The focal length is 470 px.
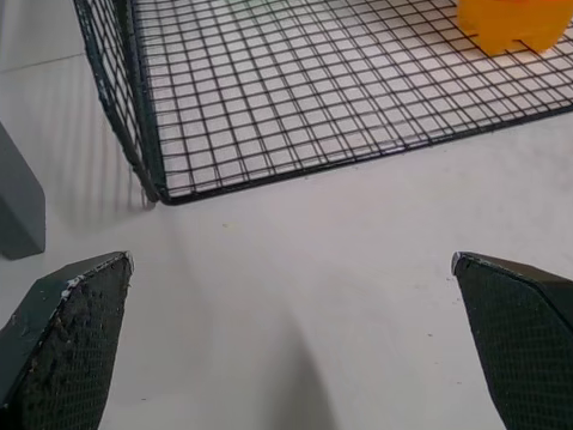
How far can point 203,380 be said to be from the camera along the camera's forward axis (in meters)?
0.155

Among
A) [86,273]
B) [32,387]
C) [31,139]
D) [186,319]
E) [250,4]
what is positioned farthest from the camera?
[250,4]

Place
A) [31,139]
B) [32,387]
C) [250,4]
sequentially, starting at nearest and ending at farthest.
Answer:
[32,387]
[31,139]
[250,4]

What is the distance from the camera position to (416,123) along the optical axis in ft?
0.795

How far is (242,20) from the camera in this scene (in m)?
0.330

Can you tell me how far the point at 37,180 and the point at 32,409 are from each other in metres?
0.204

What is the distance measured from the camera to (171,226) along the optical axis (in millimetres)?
204

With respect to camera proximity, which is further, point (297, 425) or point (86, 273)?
point (297, 425)

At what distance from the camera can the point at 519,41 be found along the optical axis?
0.267m

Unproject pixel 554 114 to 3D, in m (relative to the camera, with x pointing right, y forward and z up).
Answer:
(0.130, 0.239, 0.049)

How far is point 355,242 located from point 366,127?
76mm

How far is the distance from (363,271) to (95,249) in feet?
0.371

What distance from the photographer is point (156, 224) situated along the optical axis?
0.206 m

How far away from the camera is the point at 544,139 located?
22.7 cm

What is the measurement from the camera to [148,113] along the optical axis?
265mm

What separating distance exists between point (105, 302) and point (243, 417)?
0.079 m

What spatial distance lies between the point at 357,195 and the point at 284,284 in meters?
0.055

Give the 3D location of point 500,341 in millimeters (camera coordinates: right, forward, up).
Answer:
(39, 88, -23)

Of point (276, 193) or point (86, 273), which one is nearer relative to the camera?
point (86, 273)

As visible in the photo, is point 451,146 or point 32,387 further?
point 451,146

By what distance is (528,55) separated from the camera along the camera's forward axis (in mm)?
275

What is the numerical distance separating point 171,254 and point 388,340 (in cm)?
9.2

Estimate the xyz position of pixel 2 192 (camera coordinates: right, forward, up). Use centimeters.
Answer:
(-10.9, 17.3, 0.9)
